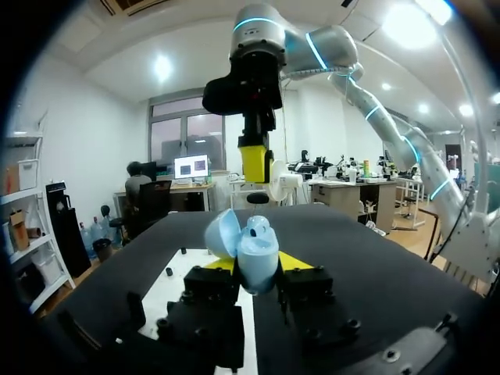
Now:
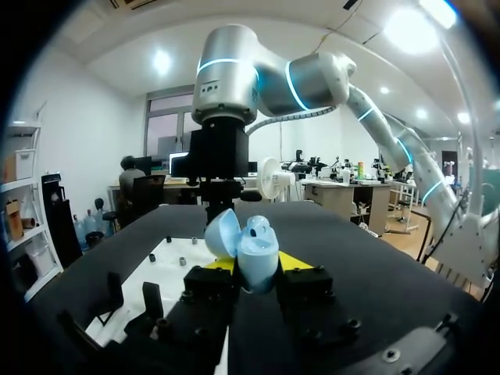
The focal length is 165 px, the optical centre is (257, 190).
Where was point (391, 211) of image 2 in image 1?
[397, 207]
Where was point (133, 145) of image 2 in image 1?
[138, 151]
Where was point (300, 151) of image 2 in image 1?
[305, 152]
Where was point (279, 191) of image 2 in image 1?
[287, 192]
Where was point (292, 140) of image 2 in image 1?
[297, 140]
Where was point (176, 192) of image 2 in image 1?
[183, 197]
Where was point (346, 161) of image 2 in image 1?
[351, 159]
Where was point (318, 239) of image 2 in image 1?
[332, 244]
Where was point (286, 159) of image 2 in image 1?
[291, 160]
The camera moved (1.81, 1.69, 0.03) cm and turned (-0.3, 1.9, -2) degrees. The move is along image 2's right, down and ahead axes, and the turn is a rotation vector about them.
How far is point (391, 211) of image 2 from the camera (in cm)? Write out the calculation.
In image 1: (397, 207)
Lens distortion: too large to triangulate
Estimated depth ~ 254.6 cm
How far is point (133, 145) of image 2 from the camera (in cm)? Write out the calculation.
In image 1: (138, 151)
Lens distortion: too large to triangulate
Estimated depth ~ 242.6 cm
